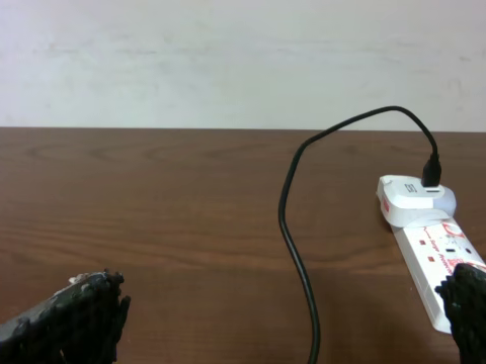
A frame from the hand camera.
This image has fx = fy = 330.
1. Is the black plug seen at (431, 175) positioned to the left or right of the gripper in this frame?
right
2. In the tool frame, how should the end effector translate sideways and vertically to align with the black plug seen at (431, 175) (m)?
0.161 right; 0.065 down
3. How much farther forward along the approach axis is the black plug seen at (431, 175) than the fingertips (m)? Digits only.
0.240
